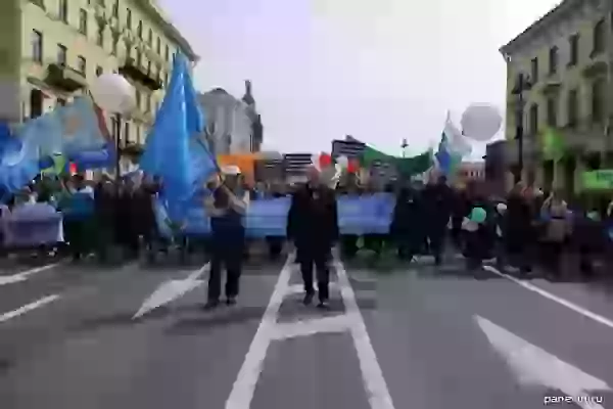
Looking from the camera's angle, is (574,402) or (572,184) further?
(572,184)

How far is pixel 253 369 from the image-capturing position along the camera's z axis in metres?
7.24

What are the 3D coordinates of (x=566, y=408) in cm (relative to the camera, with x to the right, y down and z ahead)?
(176, 138, 604)

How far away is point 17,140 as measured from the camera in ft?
67.1

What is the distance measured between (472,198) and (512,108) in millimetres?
32608

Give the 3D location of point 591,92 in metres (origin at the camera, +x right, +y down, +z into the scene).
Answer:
(12.37, -4.87, 38.75)

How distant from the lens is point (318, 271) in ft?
36.6

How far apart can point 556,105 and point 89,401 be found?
4035 cm

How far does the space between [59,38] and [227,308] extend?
2679 cm

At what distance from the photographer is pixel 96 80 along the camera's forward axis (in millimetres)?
18062

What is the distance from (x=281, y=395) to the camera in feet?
20.9

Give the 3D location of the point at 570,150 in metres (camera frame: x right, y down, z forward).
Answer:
(11.54, -2.34, 38.94)

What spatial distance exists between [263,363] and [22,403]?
2101 millimetres

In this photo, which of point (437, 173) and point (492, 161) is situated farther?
point (492, 161)

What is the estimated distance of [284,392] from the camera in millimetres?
6480

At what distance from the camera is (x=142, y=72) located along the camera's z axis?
38875 mm

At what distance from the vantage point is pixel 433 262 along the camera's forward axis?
16594mm

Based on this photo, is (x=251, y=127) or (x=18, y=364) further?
(x=251, y=127)

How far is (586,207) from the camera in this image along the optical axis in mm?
17344

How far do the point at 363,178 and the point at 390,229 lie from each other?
528 cm

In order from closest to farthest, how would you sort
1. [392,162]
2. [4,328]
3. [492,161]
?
1. [4,328]
2. [392,162]
3. [492,161]

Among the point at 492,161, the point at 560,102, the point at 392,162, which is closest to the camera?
the point at 392,162

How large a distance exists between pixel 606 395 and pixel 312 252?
525 centimetres
